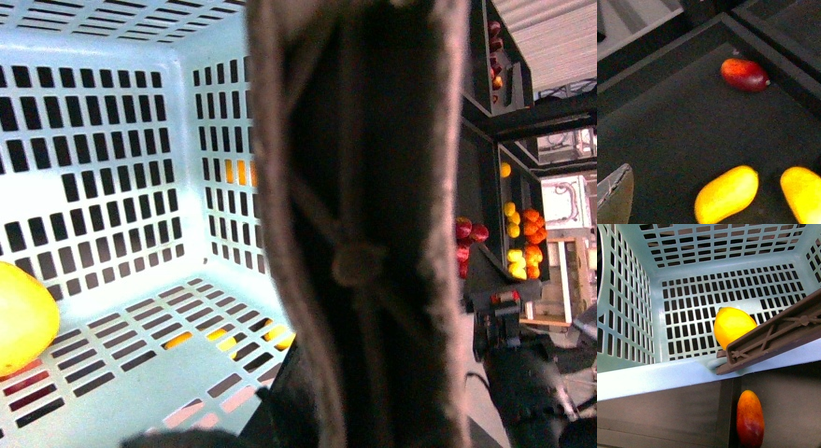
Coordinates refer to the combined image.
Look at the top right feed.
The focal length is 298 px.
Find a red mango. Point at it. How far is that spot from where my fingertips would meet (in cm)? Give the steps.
Where the fingertips would meet: pixel (753, 177), depth ~ 10.0 cm
Red mango: pixel (744, 73), depth ~ 63.4 cm
Forward = object depth - fingertip depth = 63.4 - 10.0 = 53.4 cm
Right of the fingertips ~ 2.3 cm
Down from the fingertips ~ -10.1 cm
Distance = sqrt(forward**2 + right**2 + down**2) = sqrt(53.4**2 + 2.3**2 + (-10.1)**2) = 54.4 cm
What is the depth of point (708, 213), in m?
0.471
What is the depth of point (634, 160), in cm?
61.9
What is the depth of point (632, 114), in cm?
70.2
